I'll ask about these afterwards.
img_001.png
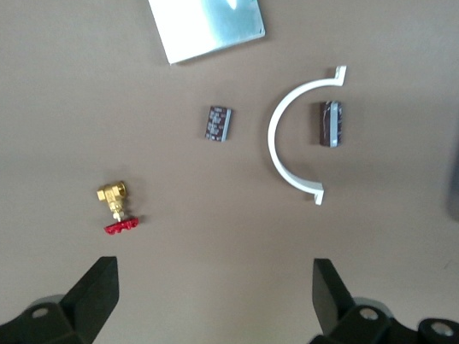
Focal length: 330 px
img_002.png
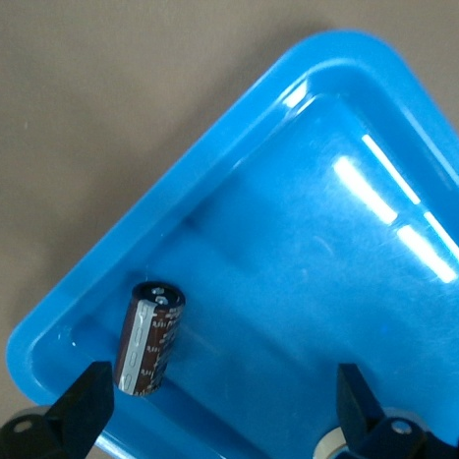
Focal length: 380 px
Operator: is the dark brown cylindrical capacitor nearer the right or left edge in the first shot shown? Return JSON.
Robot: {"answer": "right"}
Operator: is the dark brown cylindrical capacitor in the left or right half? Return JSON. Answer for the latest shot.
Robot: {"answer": "left"}
